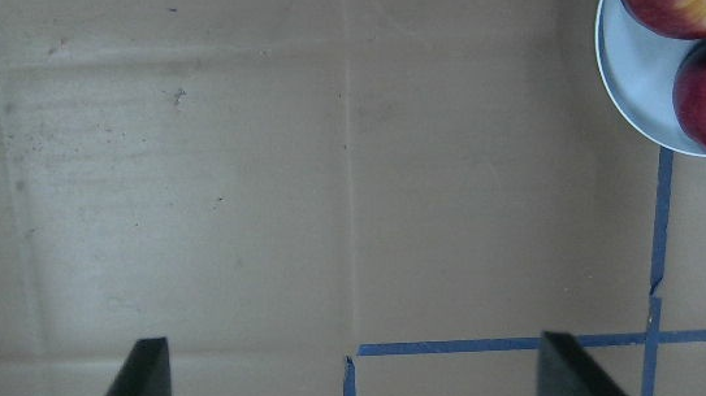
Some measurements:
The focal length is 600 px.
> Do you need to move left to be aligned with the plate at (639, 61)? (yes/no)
no
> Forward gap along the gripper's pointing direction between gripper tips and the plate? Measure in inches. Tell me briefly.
Roughly 10.5 in ahead of the tips.
